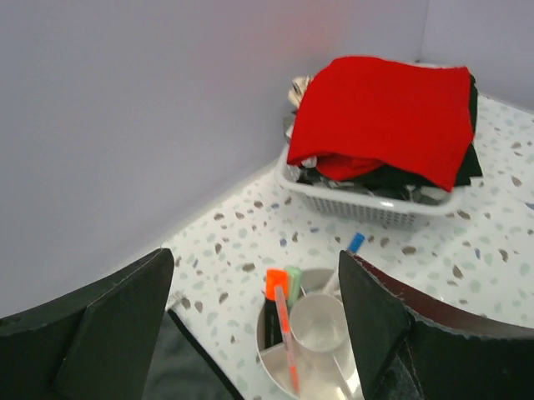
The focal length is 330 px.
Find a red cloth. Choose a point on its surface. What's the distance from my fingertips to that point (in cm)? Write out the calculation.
Where the fingertips would meet: pixel (254, 256), depth ≈ 14.8 cm
Red cloth: pixel (371, 112), depth ≈ 47.0 cm
Ahead = object depth − fingertip depth = 47.0 − 14.8 = 32.2 cm
Right of the fingertips ≈ 15.2 cm
Down from the fingertips ≈ -15.6 cm
Total distance = √(ahead² + right² + down²) = √(32.2² + 15.2² + (-15.6)²) = 38.9 cm
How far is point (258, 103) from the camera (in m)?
0.590
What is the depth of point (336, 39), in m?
0.621
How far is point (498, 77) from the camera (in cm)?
69.5
